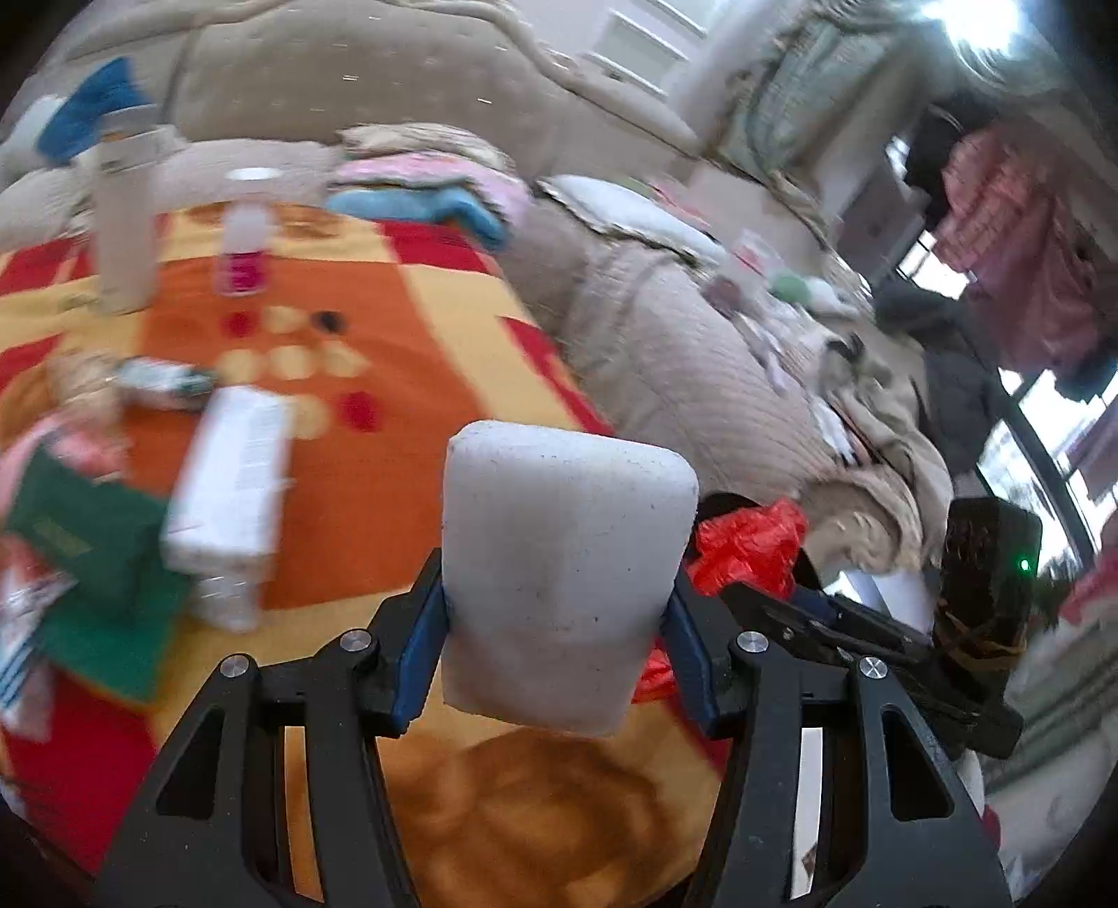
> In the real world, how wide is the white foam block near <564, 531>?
5.4 centimeters
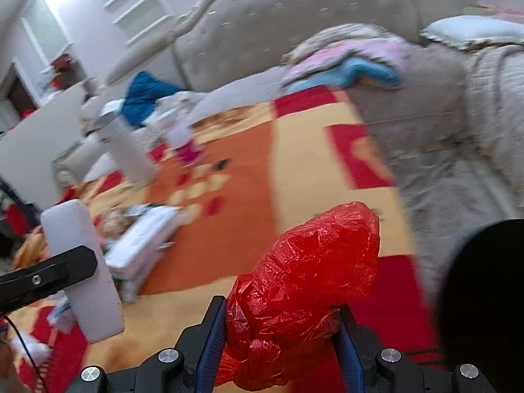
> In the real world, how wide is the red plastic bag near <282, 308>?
4.0 centimeters
